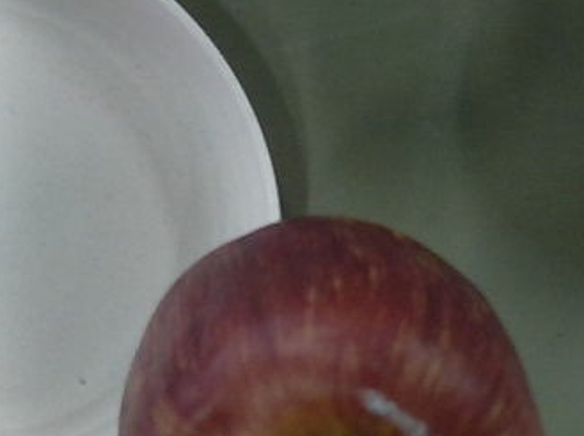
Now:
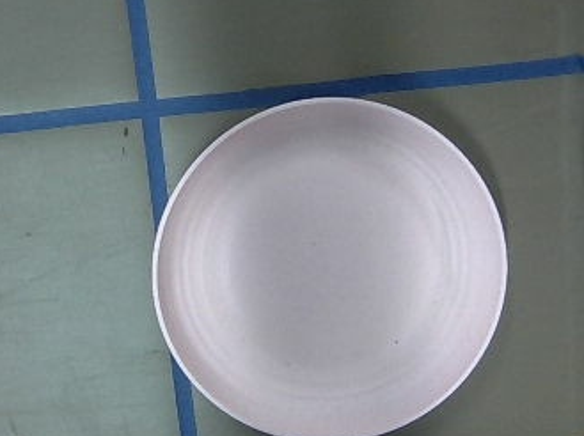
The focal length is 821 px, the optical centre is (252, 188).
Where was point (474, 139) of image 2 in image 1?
[271, 50]
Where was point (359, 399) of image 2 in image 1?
out of view
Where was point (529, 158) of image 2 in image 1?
[363, 103]
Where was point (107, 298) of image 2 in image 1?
out of view
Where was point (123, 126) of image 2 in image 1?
out of view
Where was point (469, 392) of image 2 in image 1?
out of view
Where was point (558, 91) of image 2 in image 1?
out of view
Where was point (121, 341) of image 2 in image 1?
out of view
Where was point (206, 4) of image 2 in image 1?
out of view
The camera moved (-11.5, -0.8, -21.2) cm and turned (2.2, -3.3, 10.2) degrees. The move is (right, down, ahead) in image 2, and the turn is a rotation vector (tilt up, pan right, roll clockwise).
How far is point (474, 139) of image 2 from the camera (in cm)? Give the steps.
Match in image 1: (271, 50)
Lens distortion: small
Corrected for the turn = (271, 50) rotated by (-2.2, 3.3, -10.2) degrees = (296, 76)
Shift in x = 296 - 474 = -178 px
Pixels from centre = 296 - 252 = 44 px
Depth = (focal length * move right - pixels from centre * move ahead) / shift = (821 * (-11.5) - 44 * (-21.2)) / (-178) = (-9441.5 - (-932.8)) / (-178) = -8508.7 / (-178) = 47.8 cm
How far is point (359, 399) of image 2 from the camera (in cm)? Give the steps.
Match in image 1: out of view, so can't triangulate
Depth by eye ≈ 49.2 cm
